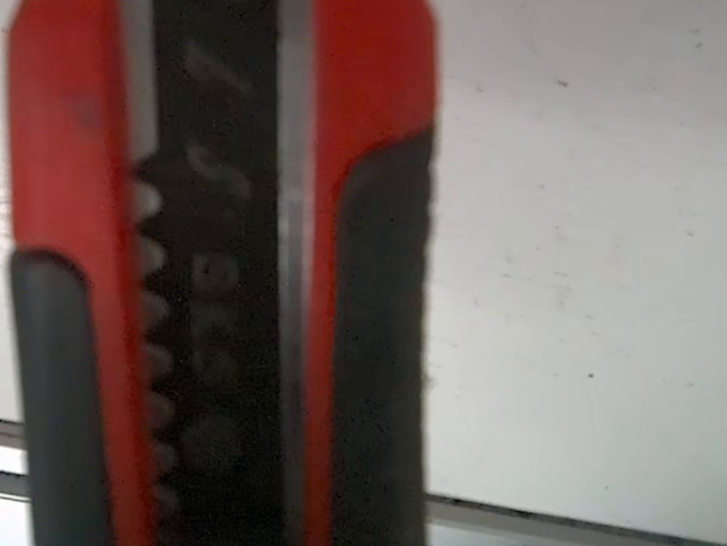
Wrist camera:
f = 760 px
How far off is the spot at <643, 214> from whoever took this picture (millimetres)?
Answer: 248 mm.
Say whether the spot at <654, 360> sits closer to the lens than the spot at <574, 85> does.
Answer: Nope.
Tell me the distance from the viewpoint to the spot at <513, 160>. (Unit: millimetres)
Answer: 234 mm.
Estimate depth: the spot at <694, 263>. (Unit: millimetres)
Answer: 257 mm.
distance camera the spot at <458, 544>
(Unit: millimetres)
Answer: 279 mm.
